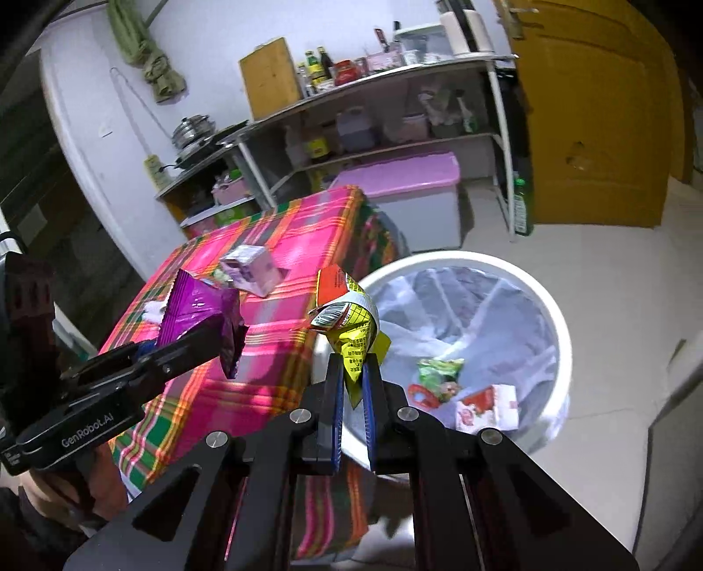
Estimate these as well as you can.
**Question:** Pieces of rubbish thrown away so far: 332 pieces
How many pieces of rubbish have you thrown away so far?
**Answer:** 332 pieces

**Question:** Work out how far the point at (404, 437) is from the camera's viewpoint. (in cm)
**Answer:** 7.3cm.

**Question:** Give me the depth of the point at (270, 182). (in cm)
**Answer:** 115.2cm.

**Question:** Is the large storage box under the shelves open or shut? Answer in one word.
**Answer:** Shut

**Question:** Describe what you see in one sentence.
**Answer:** A gripper holds a crumpled yellow and red wrapper over a white, bag-lined bin, beside a table with a bright plaid cloth where another gripper holds a purple packet, with shelves of kitchen items and a wooden door behind.

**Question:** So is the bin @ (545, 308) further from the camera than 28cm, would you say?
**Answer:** No.

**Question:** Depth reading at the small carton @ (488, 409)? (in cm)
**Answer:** 23.4cm.

